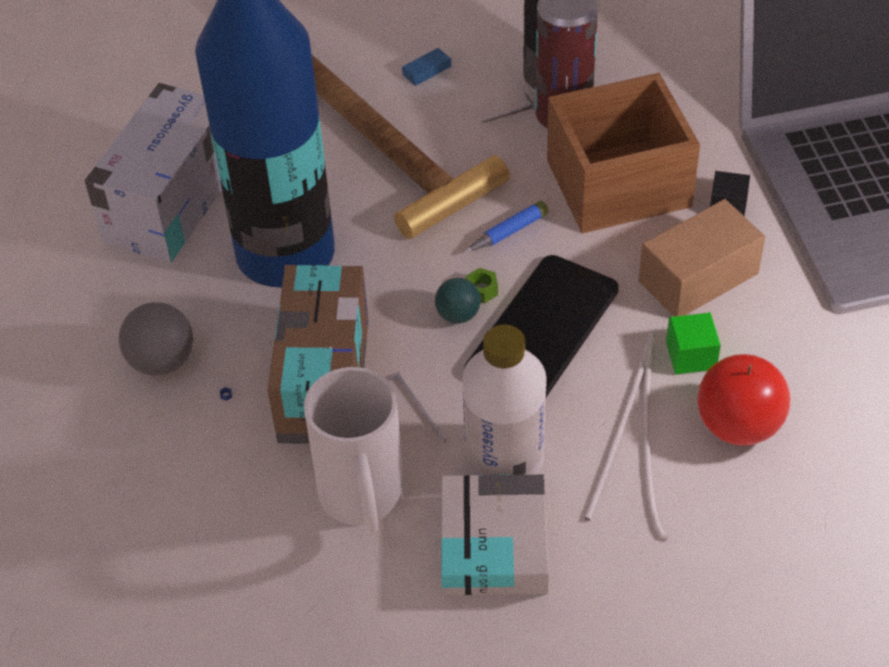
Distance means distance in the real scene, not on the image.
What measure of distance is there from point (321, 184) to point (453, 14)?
0.355 meters

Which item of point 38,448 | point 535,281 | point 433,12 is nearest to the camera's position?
point 38,448

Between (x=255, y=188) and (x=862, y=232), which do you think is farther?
(x=862, y=232)

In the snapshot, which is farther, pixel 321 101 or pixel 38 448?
pixel 321 101

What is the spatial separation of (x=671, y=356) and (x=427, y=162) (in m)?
0.292

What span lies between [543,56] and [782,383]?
38.6 centimetres

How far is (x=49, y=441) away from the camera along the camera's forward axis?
4.225ft

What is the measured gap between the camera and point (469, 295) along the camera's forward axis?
1326mm

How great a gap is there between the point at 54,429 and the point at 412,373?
11.52 inches

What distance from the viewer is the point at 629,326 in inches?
52.94

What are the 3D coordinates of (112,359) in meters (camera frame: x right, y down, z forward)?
(-0.276, 0.022, 1.339)

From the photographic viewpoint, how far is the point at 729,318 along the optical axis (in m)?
1.347

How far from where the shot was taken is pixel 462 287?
1.327 meters

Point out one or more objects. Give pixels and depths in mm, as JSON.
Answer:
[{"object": "nut", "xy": [486, 279], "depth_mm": 1374}, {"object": "cube", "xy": [731, 189], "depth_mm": 1398}]

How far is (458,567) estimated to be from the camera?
3.841 ft

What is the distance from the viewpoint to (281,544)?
4.006 feet

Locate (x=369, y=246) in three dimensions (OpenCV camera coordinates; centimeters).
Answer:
(-6.5, -7.6, 141.0)

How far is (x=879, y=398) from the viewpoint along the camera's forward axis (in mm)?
1290
